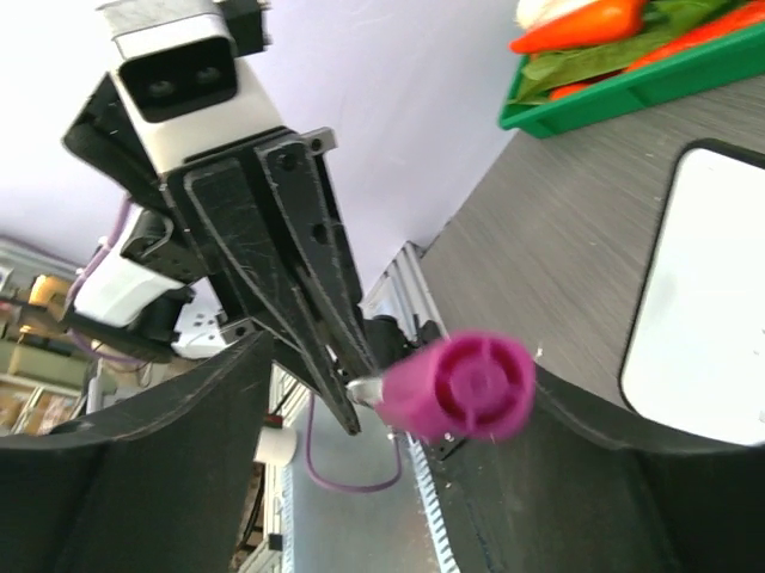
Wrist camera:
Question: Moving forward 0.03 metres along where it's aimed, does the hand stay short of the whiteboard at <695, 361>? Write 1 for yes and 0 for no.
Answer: 1

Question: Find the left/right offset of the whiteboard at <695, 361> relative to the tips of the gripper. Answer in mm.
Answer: right 196

